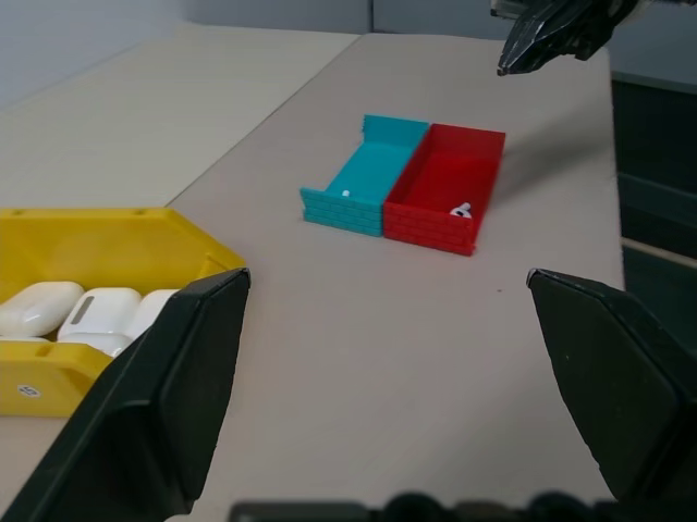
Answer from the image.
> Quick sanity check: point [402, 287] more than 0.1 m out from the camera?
Yes
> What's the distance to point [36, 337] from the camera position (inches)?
Depth: 10.3 in.
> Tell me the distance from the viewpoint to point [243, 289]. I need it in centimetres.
Around 9.8 cm.
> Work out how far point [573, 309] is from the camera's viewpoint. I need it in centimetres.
8.5 cm or so.
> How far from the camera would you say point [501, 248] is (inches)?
I'd estimate 12.4 in.
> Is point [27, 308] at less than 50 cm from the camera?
Yes
